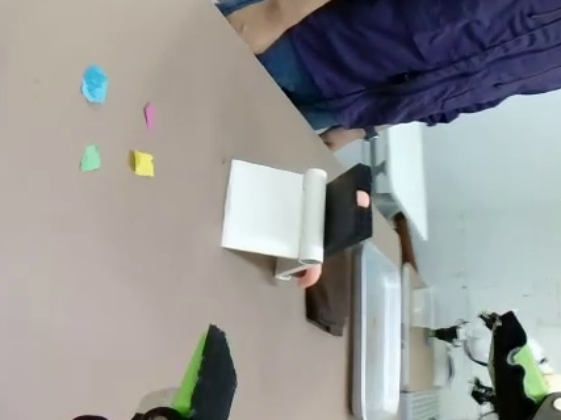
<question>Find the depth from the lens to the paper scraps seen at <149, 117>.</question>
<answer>41 centimetres</answer>
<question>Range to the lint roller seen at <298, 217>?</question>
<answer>53 centimetres</answer>
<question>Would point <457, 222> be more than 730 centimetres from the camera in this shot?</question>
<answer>no</answer>
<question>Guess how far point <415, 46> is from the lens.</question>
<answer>73 centimetres</answer>
